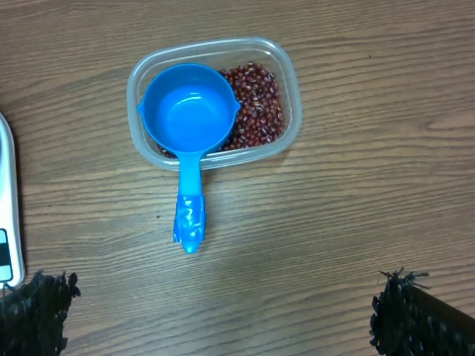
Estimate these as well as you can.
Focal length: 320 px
Does the extended centerline of the gripper come within 2 cm of the blue scoop? Answer yes or no.
no
Give the straight-line distance between the bowl at 226,53 and the tool tip.
approximately 26.8 cm
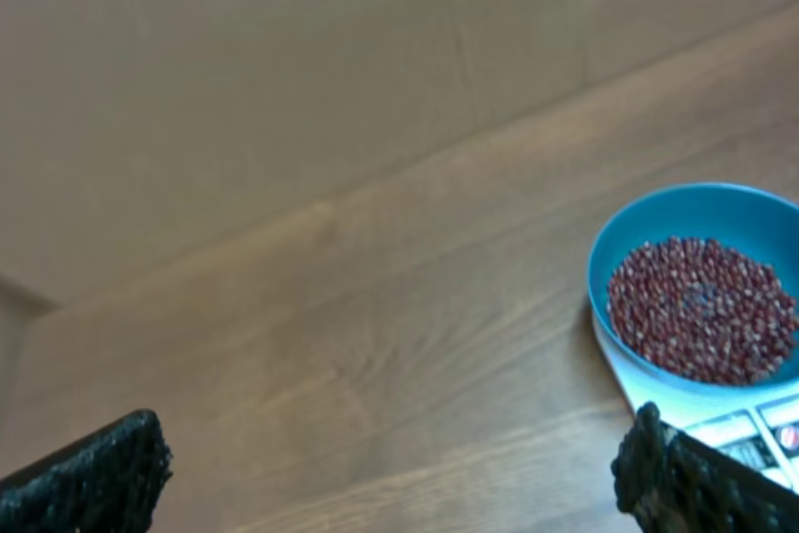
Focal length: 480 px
Give the straight-line distance between the scale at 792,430 and the tool tip.
approximately 39.1 cm
